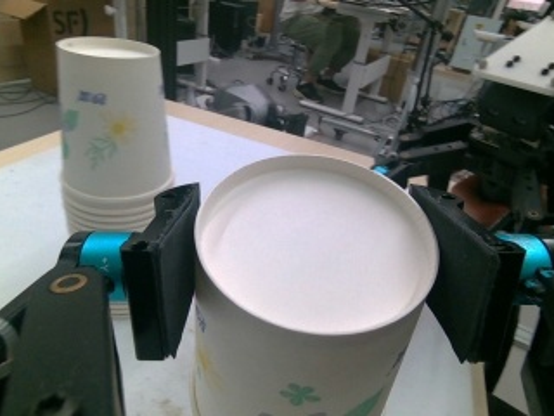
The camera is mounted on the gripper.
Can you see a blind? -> no
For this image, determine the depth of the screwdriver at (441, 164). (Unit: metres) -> I can't tell, because I don't see any screwdriver.
